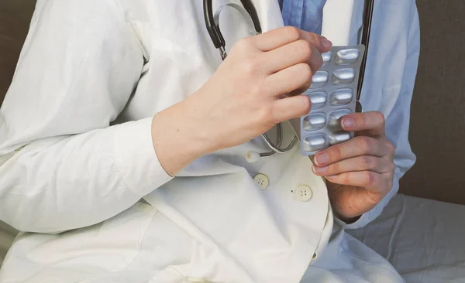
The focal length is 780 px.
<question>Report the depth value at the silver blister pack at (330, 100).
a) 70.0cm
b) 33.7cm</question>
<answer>a)</answer>
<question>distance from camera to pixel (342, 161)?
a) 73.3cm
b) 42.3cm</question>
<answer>a)</answer>
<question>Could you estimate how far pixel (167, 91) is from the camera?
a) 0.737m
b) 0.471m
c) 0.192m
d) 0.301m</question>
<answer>a)</answer>
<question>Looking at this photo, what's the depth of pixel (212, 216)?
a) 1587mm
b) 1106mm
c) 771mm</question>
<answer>c)</answer>
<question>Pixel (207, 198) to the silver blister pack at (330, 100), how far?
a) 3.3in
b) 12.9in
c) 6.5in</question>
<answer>c)</answer>
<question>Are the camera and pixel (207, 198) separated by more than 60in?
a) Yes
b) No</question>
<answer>b)</answer>
